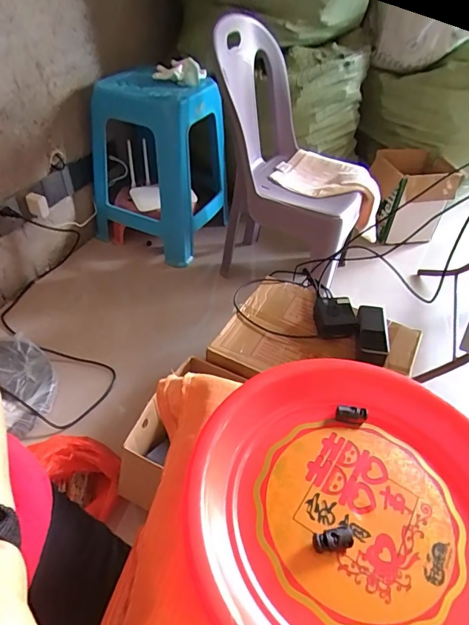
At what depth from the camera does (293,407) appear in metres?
0.38

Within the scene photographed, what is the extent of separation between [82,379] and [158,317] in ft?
1.05

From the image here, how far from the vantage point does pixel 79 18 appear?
3.411 feet

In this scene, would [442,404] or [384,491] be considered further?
[442,404]

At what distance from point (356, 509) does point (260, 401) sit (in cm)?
11.1

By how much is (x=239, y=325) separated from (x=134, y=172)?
0.73 meters

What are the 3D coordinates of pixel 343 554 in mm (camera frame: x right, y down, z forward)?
(76, 169, 299)

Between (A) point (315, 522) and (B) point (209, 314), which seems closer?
(A) point (315, 522)

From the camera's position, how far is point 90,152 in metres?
1.26

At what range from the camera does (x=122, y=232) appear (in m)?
1.36

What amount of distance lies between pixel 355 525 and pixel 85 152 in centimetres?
124.9

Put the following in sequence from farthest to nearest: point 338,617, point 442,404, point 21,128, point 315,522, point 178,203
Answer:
point 178,203
point 21,128
point 442,404
point 315,522
point 338,617

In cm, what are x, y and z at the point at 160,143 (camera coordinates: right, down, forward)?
(-19.9, -45.5, 115.5)

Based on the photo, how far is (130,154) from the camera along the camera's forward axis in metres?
1.31

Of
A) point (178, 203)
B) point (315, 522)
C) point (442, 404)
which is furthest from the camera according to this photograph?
point (178, 203)

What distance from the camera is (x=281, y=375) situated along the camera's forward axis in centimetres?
38.8

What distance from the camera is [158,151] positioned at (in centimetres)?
117.9

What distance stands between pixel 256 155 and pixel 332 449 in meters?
1.01

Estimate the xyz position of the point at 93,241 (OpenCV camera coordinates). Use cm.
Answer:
(-45.2, -22.8, 137.7)

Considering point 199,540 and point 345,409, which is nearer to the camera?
point 199,540

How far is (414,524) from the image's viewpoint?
1.055 feet

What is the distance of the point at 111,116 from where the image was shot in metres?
1.14

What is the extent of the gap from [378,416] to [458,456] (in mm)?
70
